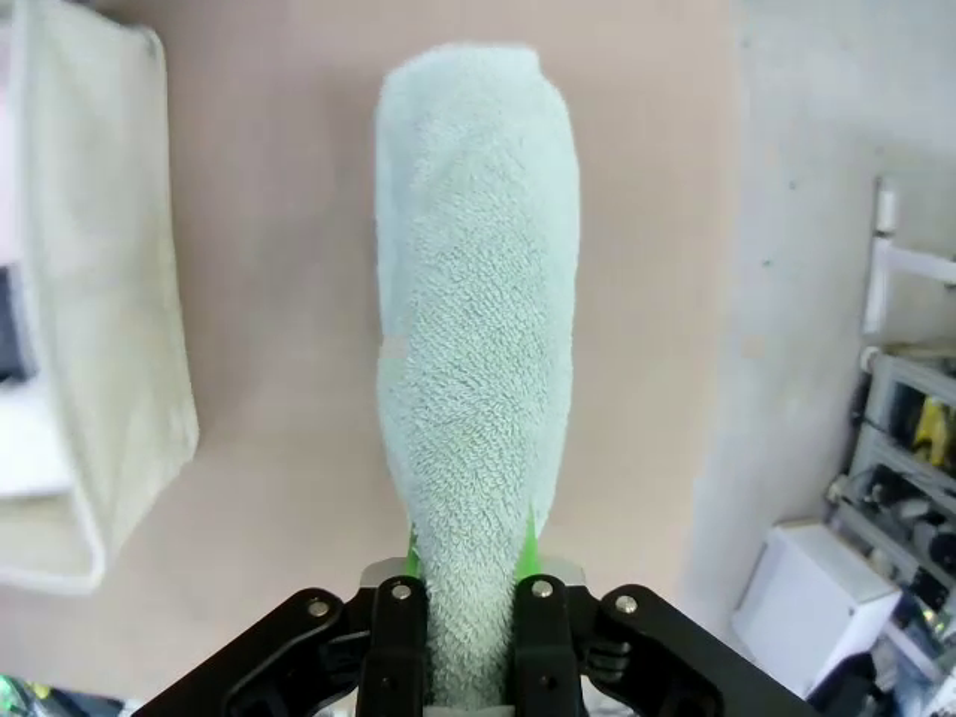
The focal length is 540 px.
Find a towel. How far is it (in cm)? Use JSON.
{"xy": [475, 163], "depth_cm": 15.0}
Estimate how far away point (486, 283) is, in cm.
13.5
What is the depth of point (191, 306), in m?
0.295
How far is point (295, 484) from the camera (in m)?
0.345
